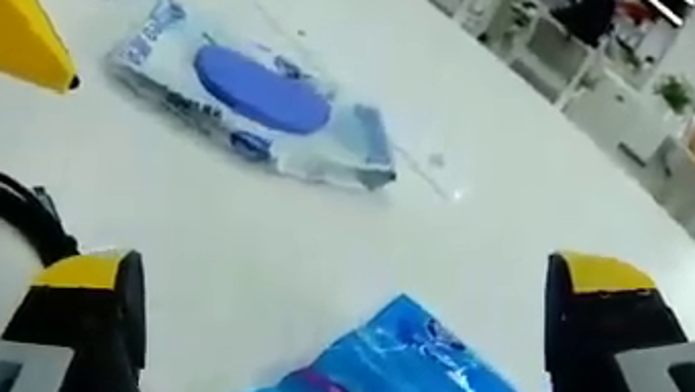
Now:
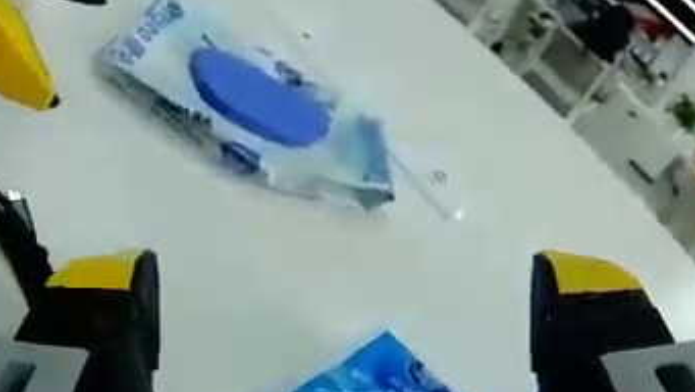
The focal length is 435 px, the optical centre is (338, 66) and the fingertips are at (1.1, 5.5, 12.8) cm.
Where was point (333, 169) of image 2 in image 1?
[337, 153]
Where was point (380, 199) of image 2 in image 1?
[382, 179]
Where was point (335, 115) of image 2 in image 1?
[334, 105]
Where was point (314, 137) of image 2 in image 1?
[317, 125]
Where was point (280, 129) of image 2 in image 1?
[283, 119]
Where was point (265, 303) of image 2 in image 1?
[284, 278]
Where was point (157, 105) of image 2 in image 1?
[167, 100]
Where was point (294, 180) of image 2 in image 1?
[301, 165]
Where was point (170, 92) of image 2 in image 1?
[179, 88]
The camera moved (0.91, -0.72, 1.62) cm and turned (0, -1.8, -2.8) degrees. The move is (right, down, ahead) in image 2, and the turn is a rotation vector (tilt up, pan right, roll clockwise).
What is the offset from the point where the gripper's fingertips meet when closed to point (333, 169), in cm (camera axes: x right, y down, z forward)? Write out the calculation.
In image 1: (337, 153)
Lens distortion: small
With the camera's turn undone = (337, 153) rotated by (0, 1.8, 2.8) degrees = (346, 153)
Shift in y = 153 - 169 = -16 px
Pixels from centre = 153 - 66 = 87 px
Depth = (focal length × move down - pixels from centre × move ahead) / shift = (435 × (-0.72) - 87 × 1.62) / (-16) = (-313.2 - 140.94) / (-16) = -454.14 / (-16) = 28.4 cm
Right of the camera ≈ -0.3 cm
Down from the camera ≈ 6.9 cm
From the fingertips = (right, down, depth) - fingertips = (-0.3, 6.9, 28.4) - (1.1, 5.5, 12.8) = (-1.4, 1.4, 15.6) cm
Would closing now pinch that exact spot? no
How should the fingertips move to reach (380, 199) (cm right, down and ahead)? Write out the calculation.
In image 1: (382, 179)
Lens distortion: small
With the camera's turn undone = (382, 179) rotated by (0, 1.8, 2.8) degrees = (390, 182)
Shift in y = 182 - 199 = -17 px
Pixels from centre = 182 - 66 = 116 px
Depth = (focal length × move down - pixels from centre × move ahead) / shift = (435 × (-0.72) - 116 × 1.62) / (-17) = (-313.2 - 187.92) / (-17) = -501.12 / (-17) = 29.5 cm
Right of the camera ≈ 3.0 cm
Down from the camera ≈ 9.3 cm
From the fingertips = (right, down, depth) - fingertips = (3.0, 9.3, 29.5) - (1.1, 5.5, 12.8) = (1.9, 3.8, 16.7) cm
Would closing now pinch that exact spot? no
